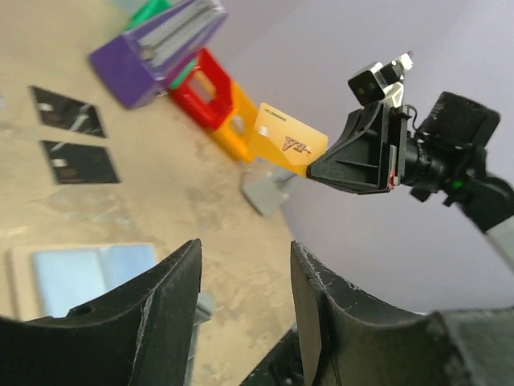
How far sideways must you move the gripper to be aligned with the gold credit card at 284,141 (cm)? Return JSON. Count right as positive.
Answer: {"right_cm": 3.2}
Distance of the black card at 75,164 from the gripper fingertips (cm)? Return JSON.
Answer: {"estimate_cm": 29.1}
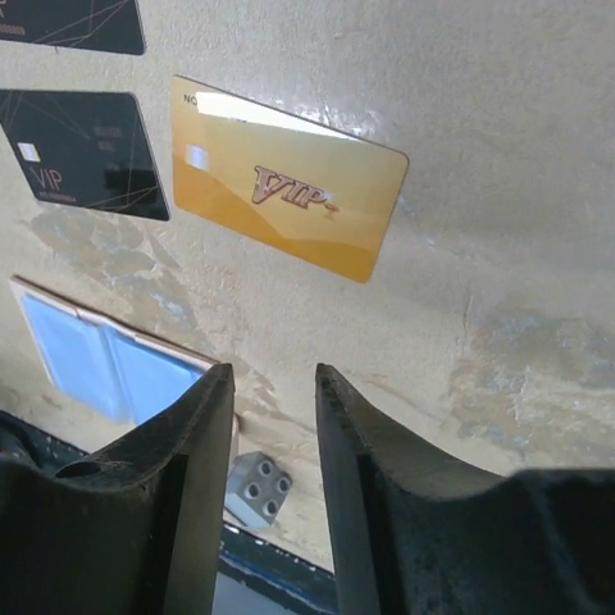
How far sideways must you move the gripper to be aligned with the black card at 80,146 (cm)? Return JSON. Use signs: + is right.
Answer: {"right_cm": -8.2}
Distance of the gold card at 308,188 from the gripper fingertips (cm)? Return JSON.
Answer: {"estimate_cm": 6.6}
